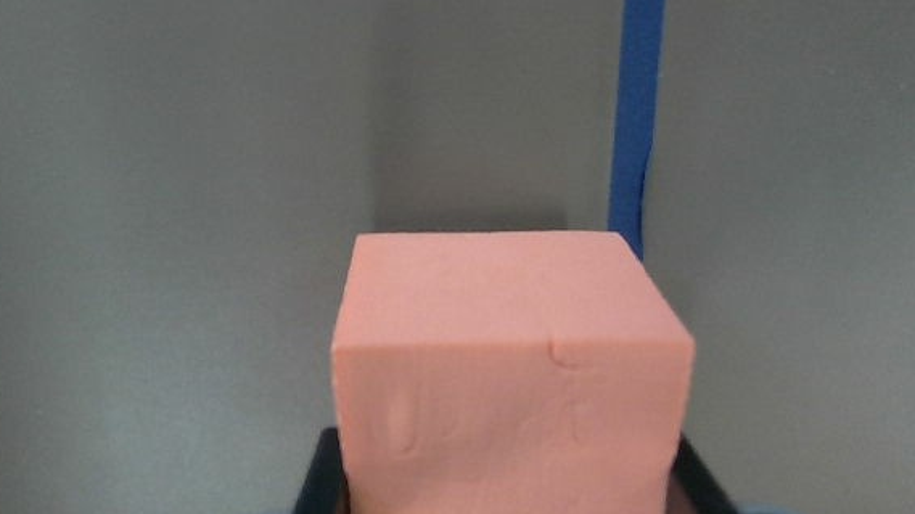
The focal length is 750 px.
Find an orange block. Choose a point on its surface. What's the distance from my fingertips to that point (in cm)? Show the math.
Where the fingertips would meet: pixel (497, 463), depth ≈ 16.0 cm
Orange block: pixel (512, 368), depth ≈ 12.1 cm
Ahead = object depth − fingertip depth = 12.1 − 16.0 = -3.9 cm
Right of the fingertips ≈ -0.1 cm
Down from the fingertips ≈ -3.0 cm
Straight-line distance = √(ahead² + right² + down²) = √((-3.9)² + (-0.1)² + (-3.0)²) = 4.9 cm
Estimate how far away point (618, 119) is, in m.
0.18
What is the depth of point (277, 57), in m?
0.18
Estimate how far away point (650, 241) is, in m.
0.19
